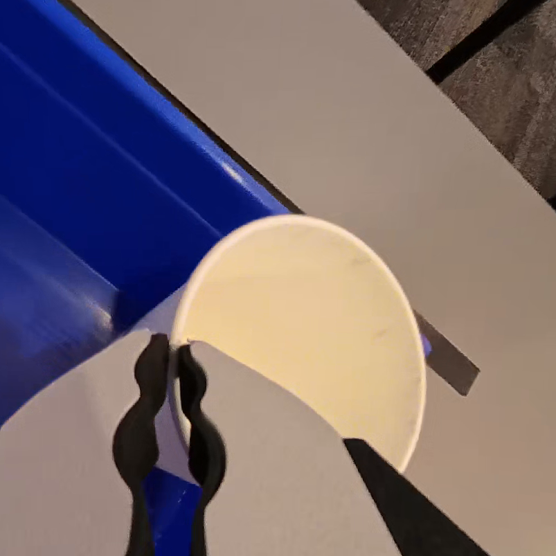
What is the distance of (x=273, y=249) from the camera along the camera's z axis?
17.0 centimetres

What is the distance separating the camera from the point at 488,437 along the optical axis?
36.5 cm

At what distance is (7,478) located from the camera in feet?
0.24

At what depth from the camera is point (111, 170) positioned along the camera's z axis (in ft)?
0.67

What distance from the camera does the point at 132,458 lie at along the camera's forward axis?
0.293 ft

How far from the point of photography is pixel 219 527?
0.07 m

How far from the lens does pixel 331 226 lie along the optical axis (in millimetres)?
174

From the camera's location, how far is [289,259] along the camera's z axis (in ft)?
0.58
